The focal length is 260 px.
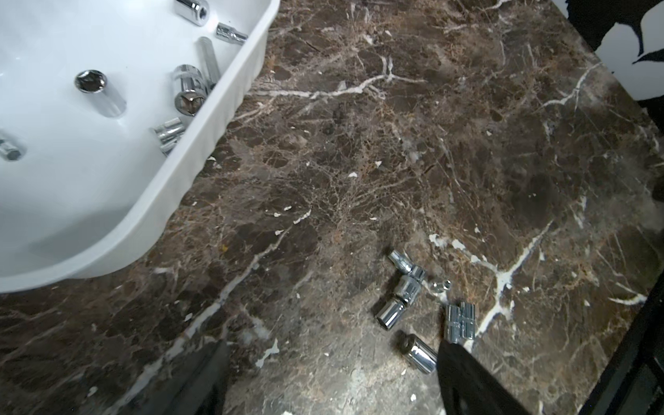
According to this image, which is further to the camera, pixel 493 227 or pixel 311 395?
pixel 493 227

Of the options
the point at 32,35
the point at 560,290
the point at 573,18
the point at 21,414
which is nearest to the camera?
the point at 21,414

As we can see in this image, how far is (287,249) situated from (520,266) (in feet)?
0.724

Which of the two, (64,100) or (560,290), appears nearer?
(64,100)

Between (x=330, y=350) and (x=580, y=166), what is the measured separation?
36.4 centimetres

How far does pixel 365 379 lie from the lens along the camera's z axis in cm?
18.6

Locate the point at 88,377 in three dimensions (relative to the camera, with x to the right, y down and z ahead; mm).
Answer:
(-134, 88, 150)

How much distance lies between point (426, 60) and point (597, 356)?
0.325m

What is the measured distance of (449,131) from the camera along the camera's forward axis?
0.919 feet

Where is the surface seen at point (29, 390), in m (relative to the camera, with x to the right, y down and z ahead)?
(-0.158, 0.090, 0.143)

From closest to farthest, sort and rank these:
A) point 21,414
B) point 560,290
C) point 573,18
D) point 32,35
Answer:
point 21,414, point 32,35, point 560,290, point 573,18

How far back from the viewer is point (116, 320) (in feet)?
0.528

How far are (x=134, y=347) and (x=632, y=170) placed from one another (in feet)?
1.842

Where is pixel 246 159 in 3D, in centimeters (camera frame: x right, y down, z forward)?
(-6.8, -3.6, 21.2)

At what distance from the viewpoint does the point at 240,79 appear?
0.178 meters

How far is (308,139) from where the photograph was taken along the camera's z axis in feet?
0.763

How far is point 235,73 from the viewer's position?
0.513ft

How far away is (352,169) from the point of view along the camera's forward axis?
234mm

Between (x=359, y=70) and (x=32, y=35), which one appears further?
(x=359, y=70)

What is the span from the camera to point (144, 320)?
6.47 inches

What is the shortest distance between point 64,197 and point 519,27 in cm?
54.8

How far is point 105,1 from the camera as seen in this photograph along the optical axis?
211 mm

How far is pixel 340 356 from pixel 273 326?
0.166 feet
